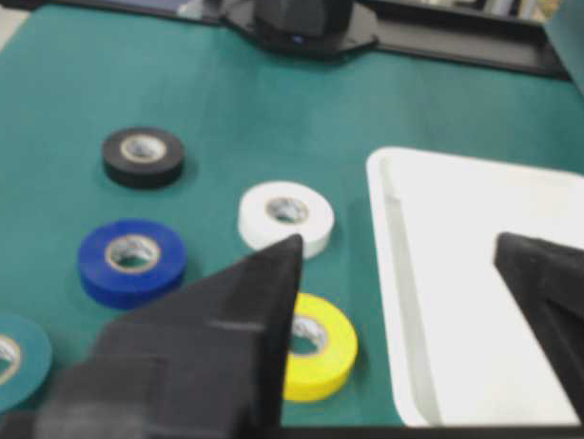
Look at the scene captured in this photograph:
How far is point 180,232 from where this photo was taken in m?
0.486

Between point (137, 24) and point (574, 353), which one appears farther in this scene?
point (137, 24)

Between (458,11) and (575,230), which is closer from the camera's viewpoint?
(575,230)

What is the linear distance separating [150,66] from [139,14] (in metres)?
0.131

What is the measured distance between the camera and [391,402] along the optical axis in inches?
15.56

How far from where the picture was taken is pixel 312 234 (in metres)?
0.478

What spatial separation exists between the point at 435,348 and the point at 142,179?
26.8 cm

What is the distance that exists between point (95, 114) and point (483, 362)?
413 millimetres

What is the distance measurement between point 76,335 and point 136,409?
0.350 meters

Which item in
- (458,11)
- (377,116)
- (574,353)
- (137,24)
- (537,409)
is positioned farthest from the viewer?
(458,11)

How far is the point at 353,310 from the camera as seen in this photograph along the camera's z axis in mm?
450

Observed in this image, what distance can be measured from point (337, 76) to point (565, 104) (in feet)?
0.960

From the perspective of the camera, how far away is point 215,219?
505 mm

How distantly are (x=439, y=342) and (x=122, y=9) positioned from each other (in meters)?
0.576

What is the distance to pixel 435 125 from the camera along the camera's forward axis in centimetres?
68.1

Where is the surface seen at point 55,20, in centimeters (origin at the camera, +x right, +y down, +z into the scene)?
(-28.0, -23.5, 73.2)

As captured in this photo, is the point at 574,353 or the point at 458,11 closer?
the point at 574,353

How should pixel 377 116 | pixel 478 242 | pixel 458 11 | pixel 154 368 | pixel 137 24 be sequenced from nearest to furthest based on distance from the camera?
pixel 154 368 → pixel 478 242 → pixel 377 116 → pixel 137 24 → pixel 458 11

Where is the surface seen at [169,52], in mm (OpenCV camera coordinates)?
(-141, -192, 714)

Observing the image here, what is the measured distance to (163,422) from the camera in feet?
0.237

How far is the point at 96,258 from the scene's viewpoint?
1.402ft

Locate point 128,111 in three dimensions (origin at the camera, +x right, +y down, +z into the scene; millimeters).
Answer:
(-160, -105, 606)

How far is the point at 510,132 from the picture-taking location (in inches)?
27.39
